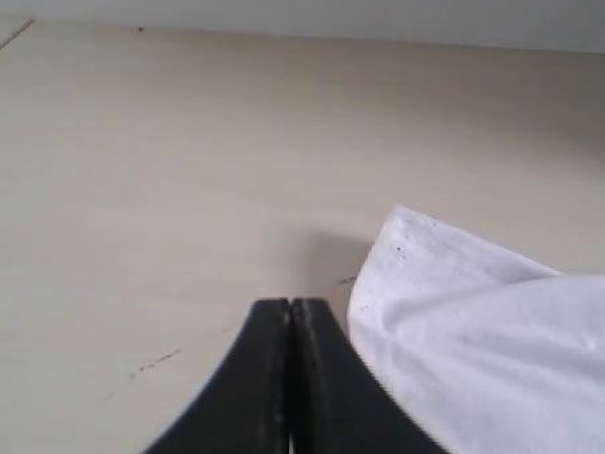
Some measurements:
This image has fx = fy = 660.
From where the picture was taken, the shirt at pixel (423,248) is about 409 millimetres away.
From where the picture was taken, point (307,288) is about 379 millimetres away.
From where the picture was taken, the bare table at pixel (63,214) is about 428 millimetres away.
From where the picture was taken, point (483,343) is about 351 millimetres away.
